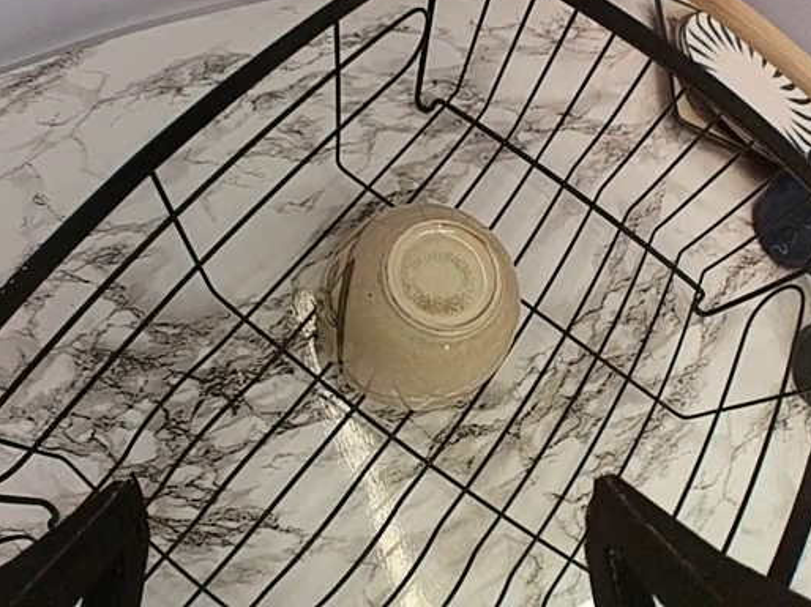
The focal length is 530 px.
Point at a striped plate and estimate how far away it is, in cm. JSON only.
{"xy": [713, 46], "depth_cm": 45.8}
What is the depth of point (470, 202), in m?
0.374
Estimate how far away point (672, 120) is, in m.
0.439
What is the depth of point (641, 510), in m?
0.074
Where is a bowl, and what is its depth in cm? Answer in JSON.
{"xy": [418, 298], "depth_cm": 24.7}
